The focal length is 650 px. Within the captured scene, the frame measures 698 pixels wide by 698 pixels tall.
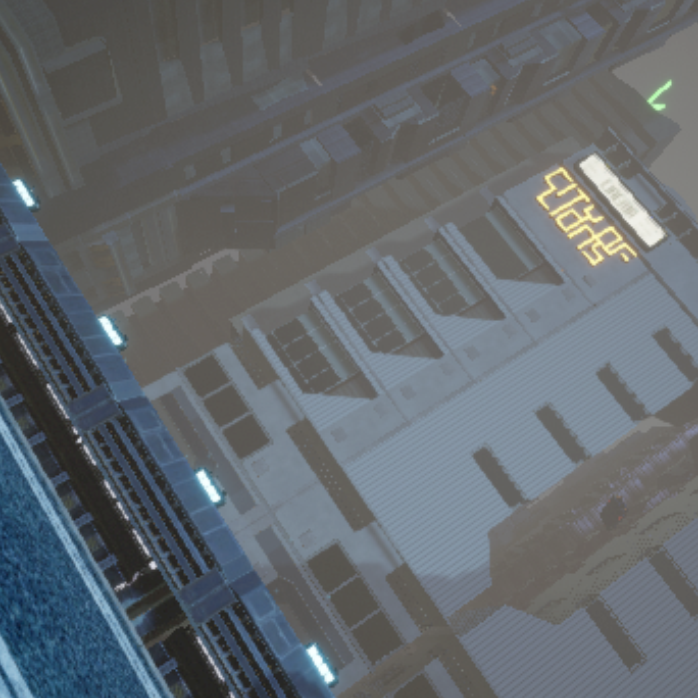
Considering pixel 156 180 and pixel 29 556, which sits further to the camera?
pixel 156 180

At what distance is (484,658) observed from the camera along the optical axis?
1575 inches

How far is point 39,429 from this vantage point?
18.2 metres

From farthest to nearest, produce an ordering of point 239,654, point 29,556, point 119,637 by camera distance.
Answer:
1. point 239,654
2. point 119,637
3. point 29,556

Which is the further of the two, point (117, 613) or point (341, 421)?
point (341, 421)

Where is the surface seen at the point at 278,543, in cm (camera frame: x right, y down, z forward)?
(-467, 1293, 4138)

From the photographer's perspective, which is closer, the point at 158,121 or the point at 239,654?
the point at 239,654

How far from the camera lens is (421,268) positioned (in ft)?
173

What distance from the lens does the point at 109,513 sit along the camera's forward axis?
16703mm

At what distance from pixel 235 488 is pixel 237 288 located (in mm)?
27412

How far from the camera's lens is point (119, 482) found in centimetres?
1680

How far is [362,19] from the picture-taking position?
48.4m

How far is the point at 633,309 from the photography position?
174ft

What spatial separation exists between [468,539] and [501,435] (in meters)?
8.03

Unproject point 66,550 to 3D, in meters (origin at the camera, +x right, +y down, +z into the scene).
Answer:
(-2.56, 1.83, 5.59)

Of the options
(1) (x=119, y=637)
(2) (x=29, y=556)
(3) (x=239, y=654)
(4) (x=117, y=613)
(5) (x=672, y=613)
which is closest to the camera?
(2) (x=29, y=556)

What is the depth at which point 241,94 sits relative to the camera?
46.3 metres

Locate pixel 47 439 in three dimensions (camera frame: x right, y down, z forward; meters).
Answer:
(-8.38, 2.58, 17.57)

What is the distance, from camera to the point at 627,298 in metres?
53.3

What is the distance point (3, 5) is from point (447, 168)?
49.9 m

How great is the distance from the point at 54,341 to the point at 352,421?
29.3 metres

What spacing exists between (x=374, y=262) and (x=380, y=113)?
1098cm

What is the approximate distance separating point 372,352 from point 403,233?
41.7ft
